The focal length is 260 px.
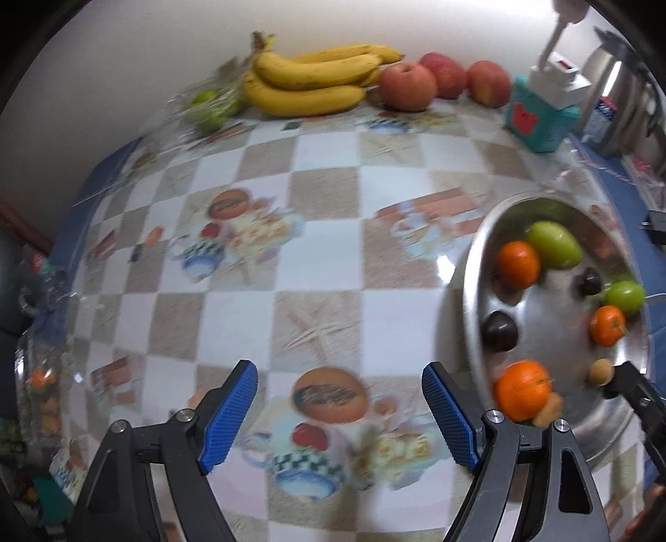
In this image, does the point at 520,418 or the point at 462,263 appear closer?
the point at 520,418

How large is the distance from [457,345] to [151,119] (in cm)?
55.5

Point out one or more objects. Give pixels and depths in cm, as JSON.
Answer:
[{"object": "pan", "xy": [470, 292], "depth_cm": 14.4}, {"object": "bananas", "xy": [308, 79], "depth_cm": 22.8}]

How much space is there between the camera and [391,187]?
214mm

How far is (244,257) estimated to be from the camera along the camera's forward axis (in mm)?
210

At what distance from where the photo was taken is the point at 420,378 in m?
0.161

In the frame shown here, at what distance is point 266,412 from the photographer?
0.541 feet

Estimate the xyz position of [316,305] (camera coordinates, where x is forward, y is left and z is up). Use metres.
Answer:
(0.188, 0.015, -0.009)

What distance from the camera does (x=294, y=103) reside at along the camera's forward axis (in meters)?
0.252

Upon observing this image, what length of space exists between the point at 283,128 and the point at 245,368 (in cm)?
28.7

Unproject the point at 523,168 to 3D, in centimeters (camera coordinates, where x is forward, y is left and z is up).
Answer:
(21.0, -21.5, 14.4)

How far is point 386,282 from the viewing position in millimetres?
187

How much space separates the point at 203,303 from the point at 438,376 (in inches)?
7.56

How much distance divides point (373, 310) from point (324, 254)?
0.193 feet

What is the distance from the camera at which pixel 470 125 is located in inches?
9.43

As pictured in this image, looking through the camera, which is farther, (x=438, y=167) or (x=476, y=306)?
(x=438, y=167)

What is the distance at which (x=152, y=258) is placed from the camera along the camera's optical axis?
22.9 cm

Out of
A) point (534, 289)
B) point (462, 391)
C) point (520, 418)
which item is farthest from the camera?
point (534, 289)
